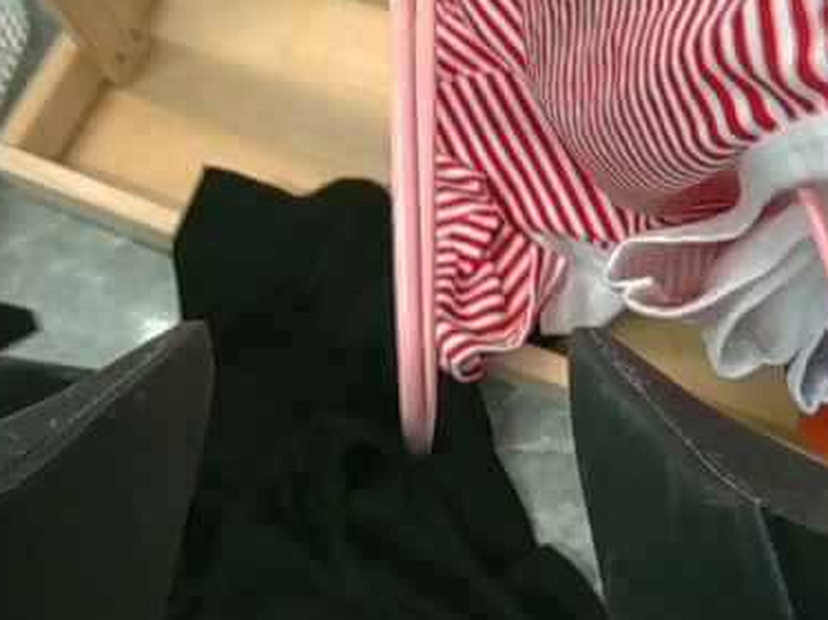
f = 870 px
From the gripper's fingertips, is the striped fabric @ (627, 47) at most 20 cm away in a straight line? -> yes
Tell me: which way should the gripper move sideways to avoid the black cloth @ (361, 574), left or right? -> right
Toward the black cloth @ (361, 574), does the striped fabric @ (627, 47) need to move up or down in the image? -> down
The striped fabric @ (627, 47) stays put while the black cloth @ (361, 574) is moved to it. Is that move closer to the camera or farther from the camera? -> closer
